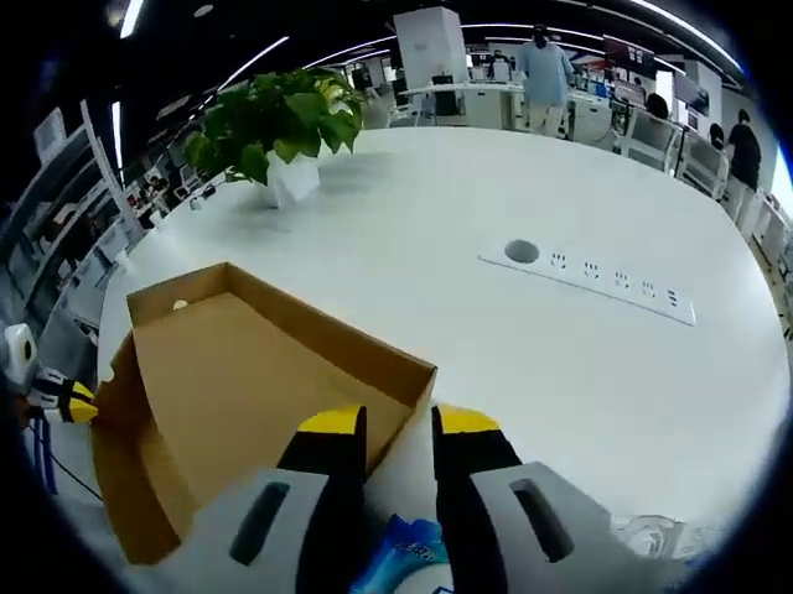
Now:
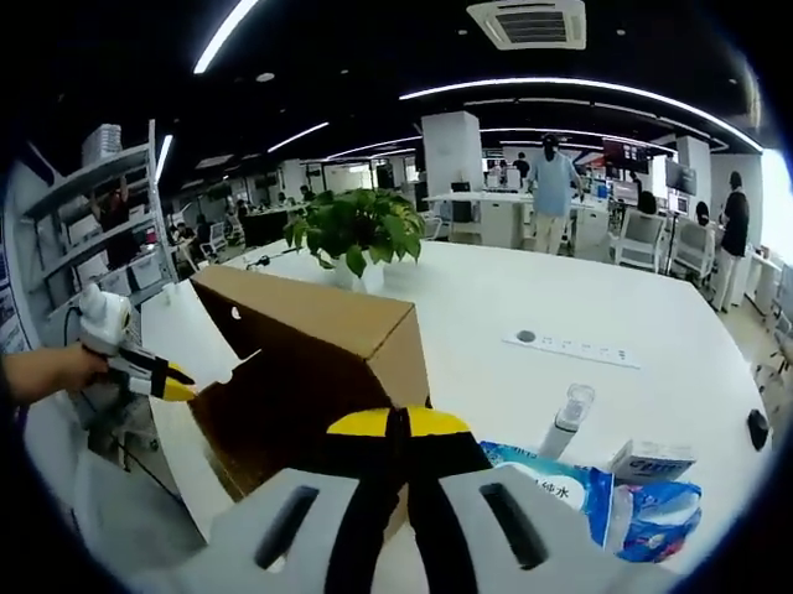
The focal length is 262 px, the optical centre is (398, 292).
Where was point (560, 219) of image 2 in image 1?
[556, 110]
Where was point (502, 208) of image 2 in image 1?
[489, 97]
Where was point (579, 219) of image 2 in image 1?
[577, 112]
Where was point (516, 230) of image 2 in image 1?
[506, 121]
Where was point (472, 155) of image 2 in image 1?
[454, 49]
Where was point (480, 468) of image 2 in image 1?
on the gripper
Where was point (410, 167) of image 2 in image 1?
[388, 68]
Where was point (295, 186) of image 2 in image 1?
hidden
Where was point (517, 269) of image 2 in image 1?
[505, 151]
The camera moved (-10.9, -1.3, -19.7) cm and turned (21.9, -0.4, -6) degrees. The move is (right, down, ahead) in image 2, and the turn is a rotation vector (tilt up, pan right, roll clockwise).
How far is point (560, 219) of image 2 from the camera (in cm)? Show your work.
In image 1: (556, 110)
Lens distortion: too large to triangulate
Estimated depth ~ 220.6 cm
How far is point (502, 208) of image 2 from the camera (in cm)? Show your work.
In image 1: (489, 97)
Lens distortion: too large to triangulate
Estimated depth ~ 280.0 cm
